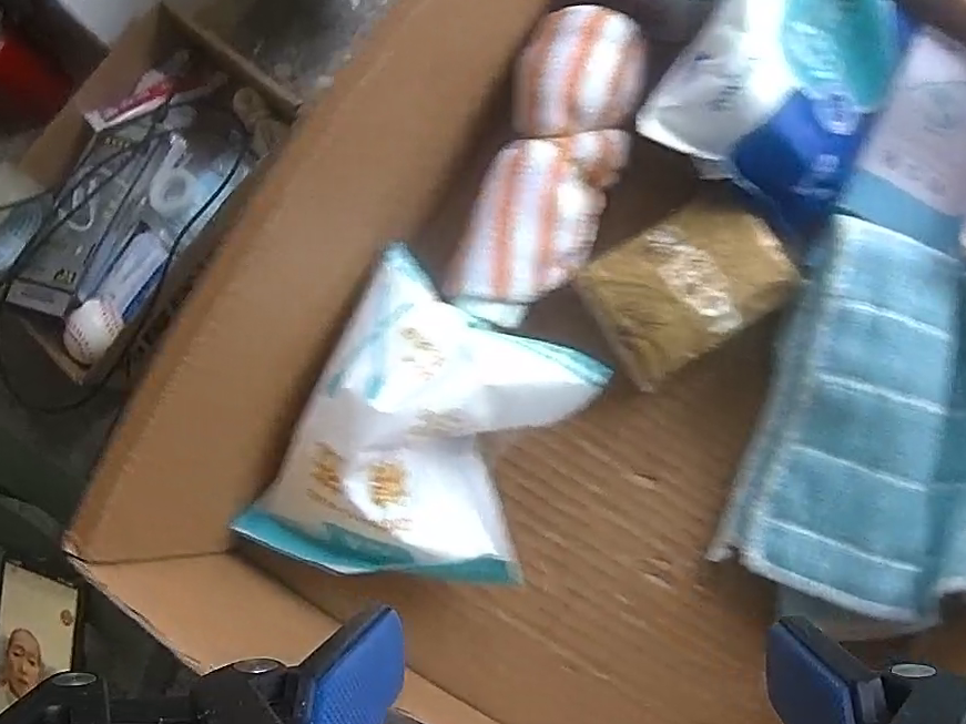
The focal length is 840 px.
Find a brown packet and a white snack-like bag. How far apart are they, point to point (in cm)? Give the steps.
Brown packet: pixel (671, 294), depth ≈ 30.1 cm
White snack-like bag: pixel (382, 483), depth ≈ 28.1 cm
Difference across the image ≈ 12.2 cm
Depth difference = 30.1 − 28.1 = 2.0 cm
Distance = √(difference across the image² + depth difference²) = √(12.2² + 2.0²) = 12.4 cm
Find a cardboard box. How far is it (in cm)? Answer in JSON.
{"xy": [585, 710], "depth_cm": 32.0}
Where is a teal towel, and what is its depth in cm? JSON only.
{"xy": [912, 459], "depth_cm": 29.2}
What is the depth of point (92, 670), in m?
0.427
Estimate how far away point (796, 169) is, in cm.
28.7
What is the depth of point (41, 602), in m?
0.425
